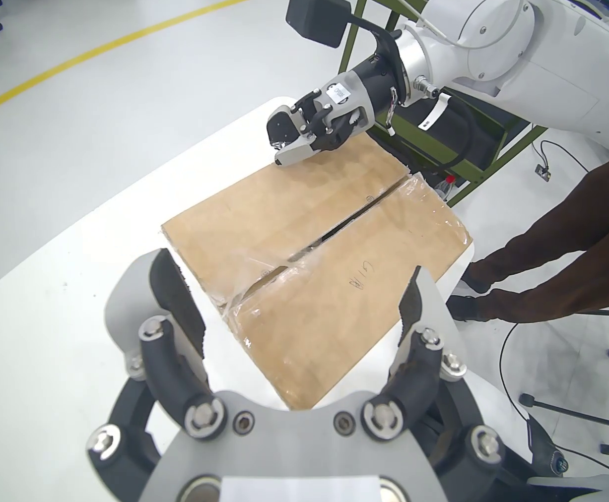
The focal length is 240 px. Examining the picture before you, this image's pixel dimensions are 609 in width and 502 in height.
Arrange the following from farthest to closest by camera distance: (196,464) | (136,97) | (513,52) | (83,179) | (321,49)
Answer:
(321,49) → (136,97) → (83,179) → (513,52) → (196,464)

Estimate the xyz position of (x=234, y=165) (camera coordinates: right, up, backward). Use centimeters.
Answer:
(-14.6, 17.8, -48.7)

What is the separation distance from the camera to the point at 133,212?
41.7 cm

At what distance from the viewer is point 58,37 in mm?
1434

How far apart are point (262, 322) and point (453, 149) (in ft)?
3.380

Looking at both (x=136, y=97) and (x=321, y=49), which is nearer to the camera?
(x=136, y=97)

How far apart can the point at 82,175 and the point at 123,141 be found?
27.6 cm

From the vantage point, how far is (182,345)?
7.5 centimetres

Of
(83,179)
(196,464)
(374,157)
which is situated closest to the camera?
(196,464)

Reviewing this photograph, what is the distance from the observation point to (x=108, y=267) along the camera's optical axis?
1.232 feet

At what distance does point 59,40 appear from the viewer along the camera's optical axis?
142.2 centimetres

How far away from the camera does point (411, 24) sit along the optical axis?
0.226 meters

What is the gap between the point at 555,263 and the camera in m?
1.321

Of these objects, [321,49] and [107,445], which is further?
[321,49]

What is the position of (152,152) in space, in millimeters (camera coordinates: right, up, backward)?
(-800, 521, -1196)

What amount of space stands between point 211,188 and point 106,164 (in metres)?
1.099

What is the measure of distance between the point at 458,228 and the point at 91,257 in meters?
0.572

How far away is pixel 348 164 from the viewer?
32.7 centimetres

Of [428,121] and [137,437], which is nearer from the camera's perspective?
[137,437]

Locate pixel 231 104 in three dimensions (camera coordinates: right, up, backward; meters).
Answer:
(-0.446, 0.888, -1.412)

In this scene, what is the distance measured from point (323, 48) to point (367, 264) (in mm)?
2178

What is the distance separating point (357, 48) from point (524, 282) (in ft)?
6.557

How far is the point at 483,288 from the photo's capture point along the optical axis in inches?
43.62
